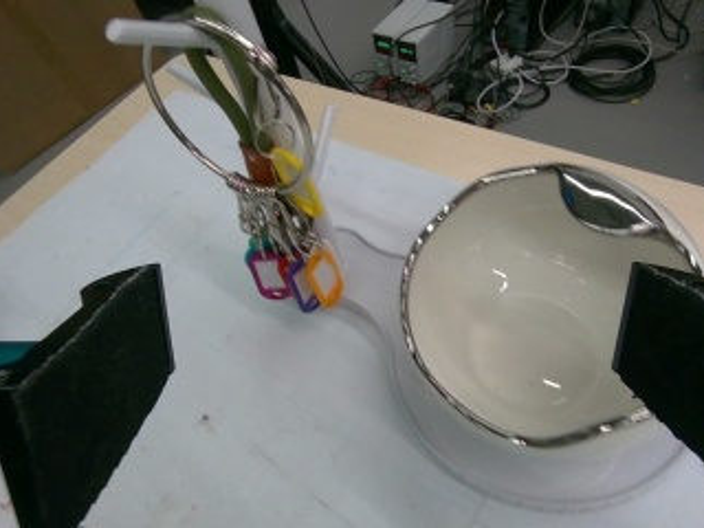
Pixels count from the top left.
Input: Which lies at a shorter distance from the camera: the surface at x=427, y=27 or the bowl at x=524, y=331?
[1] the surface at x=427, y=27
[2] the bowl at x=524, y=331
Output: 2
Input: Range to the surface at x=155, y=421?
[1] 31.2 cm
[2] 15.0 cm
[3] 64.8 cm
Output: 1
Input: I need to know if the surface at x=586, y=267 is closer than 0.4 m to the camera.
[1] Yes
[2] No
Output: 1
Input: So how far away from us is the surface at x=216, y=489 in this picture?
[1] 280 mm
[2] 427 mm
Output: 1
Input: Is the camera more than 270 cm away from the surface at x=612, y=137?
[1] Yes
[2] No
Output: 2
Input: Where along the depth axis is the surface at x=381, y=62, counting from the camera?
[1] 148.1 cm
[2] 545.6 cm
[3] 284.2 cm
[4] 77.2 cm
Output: 1
